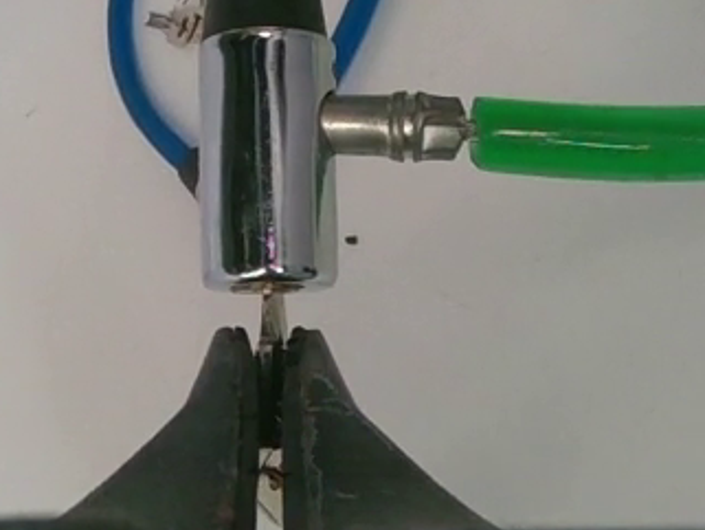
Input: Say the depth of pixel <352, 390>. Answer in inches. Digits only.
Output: 13.7
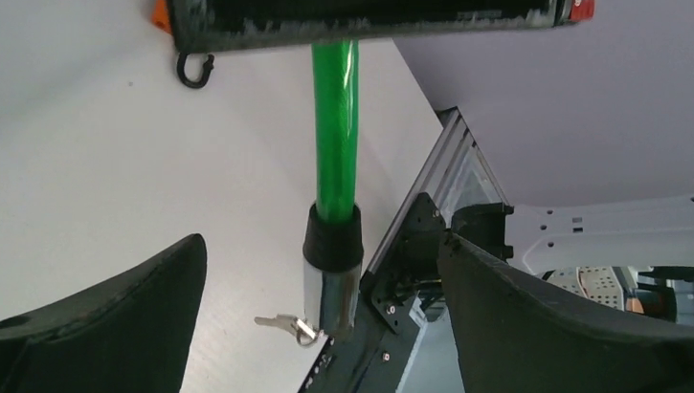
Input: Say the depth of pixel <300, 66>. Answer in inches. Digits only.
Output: 18.7
